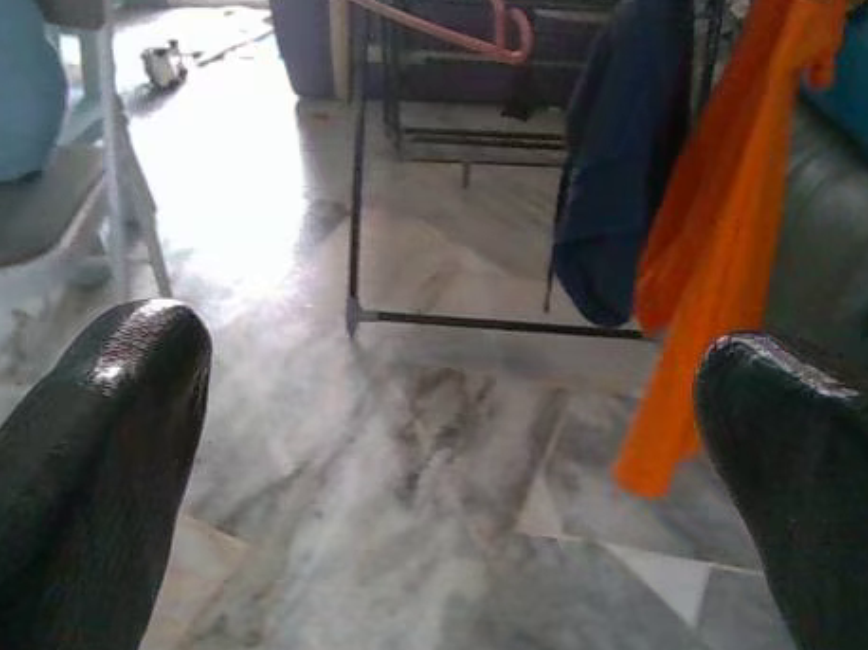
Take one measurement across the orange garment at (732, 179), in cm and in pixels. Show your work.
True span: about 10.0 cm
Edges: (677, 164), (781, 194)
Apparent span = sqrt((781 - 677)^2 + (194 - 164)^2) = 108 px
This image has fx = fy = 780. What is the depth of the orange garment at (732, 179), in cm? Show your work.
Distance from the camera = focal length * true span / apparent span = 780 * 10.0 / 108 = 72.2 cm
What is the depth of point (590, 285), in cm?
74.4
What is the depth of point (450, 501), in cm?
105.4
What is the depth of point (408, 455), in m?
1.121
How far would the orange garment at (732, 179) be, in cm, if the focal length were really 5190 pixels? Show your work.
Distance from the camera = focal length * true span / apparent span = 5190 * 10.0 / 108 = 480.6 cm
